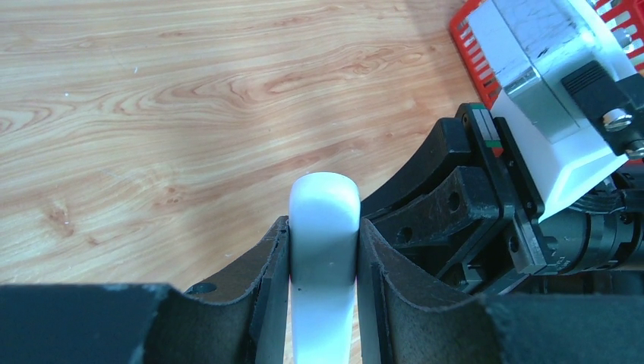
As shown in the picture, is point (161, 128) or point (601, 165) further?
point (161, 128)

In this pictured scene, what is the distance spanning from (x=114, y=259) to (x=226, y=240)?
3.87 inches

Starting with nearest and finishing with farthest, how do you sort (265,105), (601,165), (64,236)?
(601,165), (64,236), (265,105)

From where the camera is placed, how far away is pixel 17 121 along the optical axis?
0.928 feet

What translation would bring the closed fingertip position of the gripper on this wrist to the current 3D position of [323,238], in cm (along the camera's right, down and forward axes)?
(0.0, 0.3, -2.3)

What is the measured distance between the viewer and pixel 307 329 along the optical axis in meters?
0.146

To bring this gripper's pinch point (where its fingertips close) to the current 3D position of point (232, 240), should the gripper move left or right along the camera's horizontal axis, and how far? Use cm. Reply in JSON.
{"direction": "left", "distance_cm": 9.6}

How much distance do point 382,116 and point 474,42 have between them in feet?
0.660

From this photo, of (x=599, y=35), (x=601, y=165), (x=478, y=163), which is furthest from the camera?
(x=478, y=163)

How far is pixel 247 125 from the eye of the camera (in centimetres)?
36.7

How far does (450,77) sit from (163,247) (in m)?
0.467

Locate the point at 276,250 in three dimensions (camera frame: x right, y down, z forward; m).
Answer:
(-0.016, 0.021, 0.103)

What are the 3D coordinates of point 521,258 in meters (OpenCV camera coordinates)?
(0.071, 0.027, 0.120)

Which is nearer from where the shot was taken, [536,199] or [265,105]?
[536,199]

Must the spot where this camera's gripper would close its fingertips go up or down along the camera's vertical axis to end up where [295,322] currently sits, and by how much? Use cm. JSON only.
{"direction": "down", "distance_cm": 4.4}

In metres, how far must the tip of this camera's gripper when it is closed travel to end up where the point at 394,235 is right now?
0.035

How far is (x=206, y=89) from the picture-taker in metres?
0.355

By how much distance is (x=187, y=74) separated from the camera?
351 millimetres

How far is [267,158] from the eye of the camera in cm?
36.8

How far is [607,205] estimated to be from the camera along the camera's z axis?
14.8 centimetres

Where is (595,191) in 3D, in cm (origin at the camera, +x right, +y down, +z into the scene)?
(12.3, 0.3, 14.9)

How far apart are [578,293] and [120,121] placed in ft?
2.040

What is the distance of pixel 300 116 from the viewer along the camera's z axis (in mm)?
395

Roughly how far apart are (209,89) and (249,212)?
0.143m

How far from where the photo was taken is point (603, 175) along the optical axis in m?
0.106

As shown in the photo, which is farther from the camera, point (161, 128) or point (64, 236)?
point (161, 128)

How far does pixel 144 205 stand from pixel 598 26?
1.107 feet
